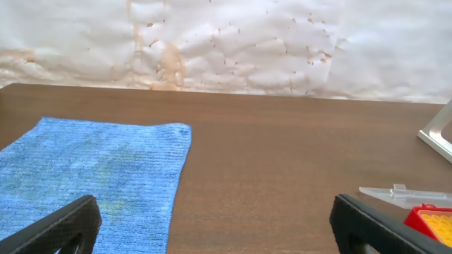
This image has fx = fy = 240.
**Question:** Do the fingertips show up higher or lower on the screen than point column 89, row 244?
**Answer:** higher

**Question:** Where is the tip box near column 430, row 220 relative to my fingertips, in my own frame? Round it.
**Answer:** right: 21 centimeters, then down: 12 centimeters, then forward: 11 centimeters

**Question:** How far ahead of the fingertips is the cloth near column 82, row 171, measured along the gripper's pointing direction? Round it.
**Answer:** 20 centimeters

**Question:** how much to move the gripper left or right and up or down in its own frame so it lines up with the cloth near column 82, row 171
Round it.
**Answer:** left: 20 centimeters, then down: 15 centimeters

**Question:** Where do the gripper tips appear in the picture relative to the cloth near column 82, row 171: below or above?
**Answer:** below

